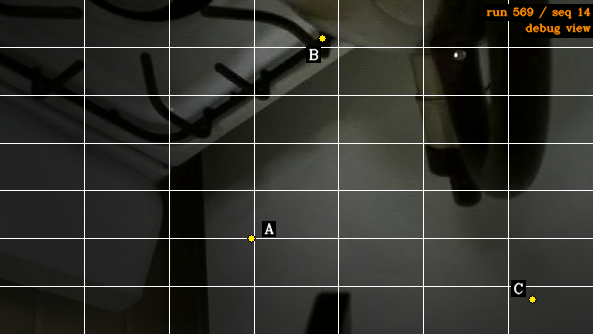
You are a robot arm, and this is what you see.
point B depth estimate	516 mm
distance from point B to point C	230 mm
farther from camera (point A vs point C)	point A
